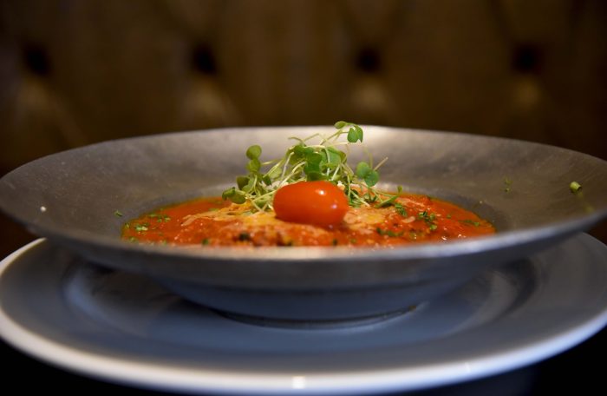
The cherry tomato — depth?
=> 401mm
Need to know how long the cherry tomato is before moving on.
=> 28mm
